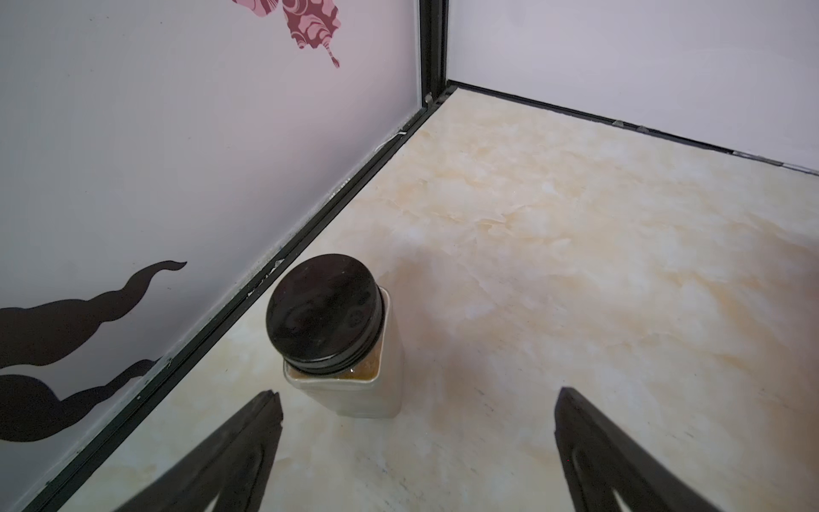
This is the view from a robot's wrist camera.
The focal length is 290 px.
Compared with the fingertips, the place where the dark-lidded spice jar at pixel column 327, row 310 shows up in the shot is higher.
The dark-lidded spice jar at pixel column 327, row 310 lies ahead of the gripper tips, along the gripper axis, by 2.3 centimeters.
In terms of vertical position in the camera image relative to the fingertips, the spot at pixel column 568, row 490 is further down.
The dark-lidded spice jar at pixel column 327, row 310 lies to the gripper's left.
